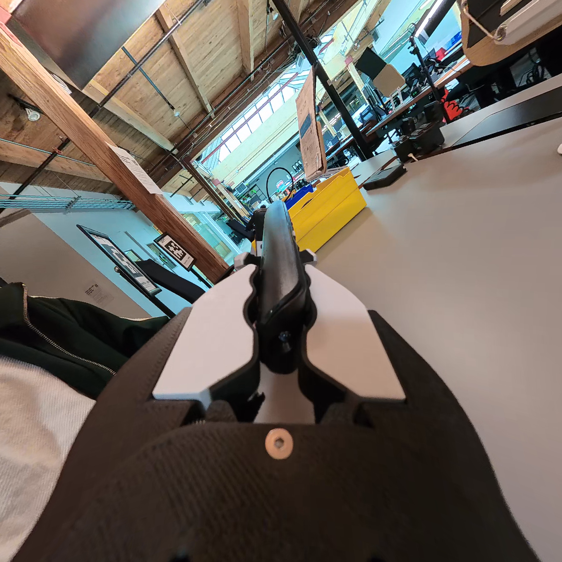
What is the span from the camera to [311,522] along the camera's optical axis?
4.1 cm

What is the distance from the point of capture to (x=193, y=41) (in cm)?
364.5

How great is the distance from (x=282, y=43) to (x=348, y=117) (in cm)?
513.2

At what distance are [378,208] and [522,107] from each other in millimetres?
277

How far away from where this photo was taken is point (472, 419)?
5.35 inches

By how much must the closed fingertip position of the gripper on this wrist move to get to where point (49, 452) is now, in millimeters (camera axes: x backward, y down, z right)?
(-98, 184, -239)

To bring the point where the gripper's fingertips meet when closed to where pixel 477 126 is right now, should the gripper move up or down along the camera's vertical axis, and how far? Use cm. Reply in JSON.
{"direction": "up", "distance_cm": 31.4}

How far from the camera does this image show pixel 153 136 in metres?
4.43

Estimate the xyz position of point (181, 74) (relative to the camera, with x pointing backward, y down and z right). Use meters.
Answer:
(-4.064, -3.559, -1.708)

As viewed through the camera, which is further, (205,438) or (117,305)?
(117,305)

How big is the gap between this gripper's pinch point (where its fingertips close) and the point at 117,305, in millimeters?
4486

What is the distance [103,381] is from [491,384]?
0.41 meters

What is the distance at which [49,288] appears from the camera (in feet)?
11.15

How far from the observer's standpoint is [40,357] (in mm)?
301

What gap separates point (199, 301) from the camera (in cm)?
9.7

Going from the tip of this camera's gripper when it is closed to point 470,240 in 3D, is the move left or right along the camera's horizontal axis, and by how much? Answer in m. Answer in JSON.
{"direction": "right", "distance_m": 0.201}

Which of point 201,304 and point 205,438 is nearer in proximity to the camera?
point 205,438

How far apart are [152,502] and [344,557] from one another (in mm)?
34

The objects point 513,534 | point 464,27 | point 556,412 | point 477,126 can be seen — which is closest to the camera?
point 513,534

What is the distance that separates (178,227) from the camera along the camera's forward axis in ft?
6.17

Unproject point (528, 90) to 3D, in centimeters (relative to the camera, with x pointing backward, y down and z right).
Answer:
(-45.9, -37.0, 48.1)

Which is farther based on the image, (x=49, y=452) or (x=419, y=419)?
(x=49, y=452)

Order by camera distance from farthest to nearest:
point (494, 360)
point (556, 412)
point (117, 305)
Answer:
point (117, 305), point (494, 360), point (556, 412)

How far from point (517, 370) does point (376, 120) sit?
485.6 centimetres

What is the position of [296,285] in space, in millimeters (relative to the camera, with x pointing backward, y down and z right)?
(-93, 2, 6)

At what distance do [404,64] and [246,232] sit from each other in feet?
17.24

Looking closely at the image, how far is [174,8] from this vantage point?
9.389 ft
